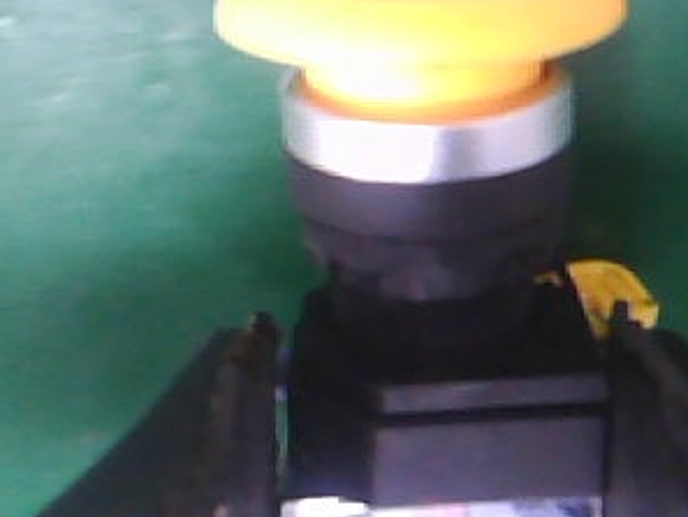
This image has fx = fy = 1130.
The depth of the surface at <547, 450> is 12 cm.
The photo places the surface at <577, 1> at a depth of 11 cm.
The real-world distance between the surface at <547, 450> and the surface at <249, 450> is approximately 3 cm.
Of the pair the surface at <615, 82> and the surface at <249, 450>, the one farther out is the surface at <615, 82>.
Of the surface at <177, 504> and the surface at <540, 358>, the camera is closer to the surface at <177, 504>.
The real-world distance between the surface at <577, 1> and the surface at <177, 504> is approximately 6 cm.
Straight-line distance, the surface at <371, 59> to the surface at <540, 358>: 4 cm.
